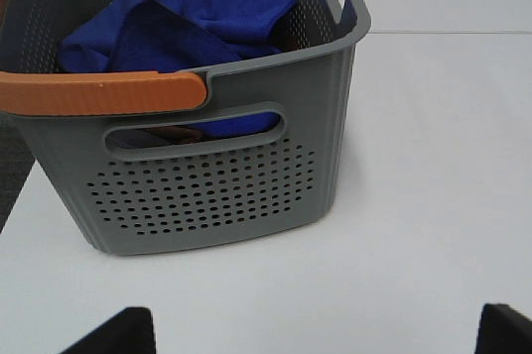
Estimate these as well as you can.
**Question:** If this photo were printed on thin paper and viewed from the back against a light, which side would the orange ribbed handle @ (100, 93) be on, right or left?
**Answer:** Right

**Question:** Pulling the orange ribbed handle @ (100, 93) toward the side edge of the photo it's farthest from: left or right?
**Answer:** Right

